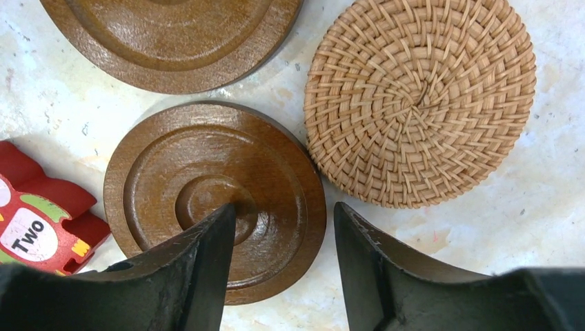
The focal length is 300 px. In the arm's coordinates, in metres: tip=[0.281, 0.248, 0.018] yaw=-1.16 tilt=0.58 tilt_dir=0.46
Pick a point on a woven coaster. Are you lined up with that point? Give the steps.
Woven coaster: at (419, 89)
Where the gripper would land: (284, 208)
Error right in the image ≈ 0.057 m
Error up in the image ≈ 0.058 m
Image right, in the arm's axes = (cos(yaw), sin(yaw)) = (cos(-1.16), sin(-1.16)) = (0.399, -0.917)
Image up, in the arm's axes = (-sin(yaw), cos(yaw)) = (0.917, 0.399)
Move = error right · image right + error up · image up = 0.057 · (0.399, -0.917) + 0.058 · (0.917, 0.399) = (0.076, -0.029) m
Target = tip + move = (0.281, 0.248) + (0.076, -0.029) = (0.357, 0.219) m
Distance to move = √(0.076² + (-0.029)²) = 0.081 m
Lined up (within 0.02 m)? 0.081 ≥ 0.02, so no
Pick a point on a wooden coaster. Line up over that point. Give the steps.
Wooden coaster: at (207, 155)
Where the gripper would land: (284, 208)
Error right in the image ≈ -0.035 m
Error up in the image ≈ 0.028 m
Image right, in the arm's axes = (cos(yaw), sin(yaw)) = (cos(-1.16), sin(-1.16)) = (0.399, -0.917)
Image up, in the arm's axes = (-sin(yaw), cos(yaw)) = (0.917, 0.399)
Move = error right · image right + error up · image up = -0.035 · (0.399, -0.917) + 0.028 · (0.917, 0.399) = (0.012, 0.043) m
Target = tip + move = (0.281, 0.248) + (0.012, 0.043) = (0.293, 0.291) m
Distance to move = √(0.012² + 0.043²) = 0.045 m
Lined up to begin with (within 0.02 m)? 0.045 ≥ 0.02, so no
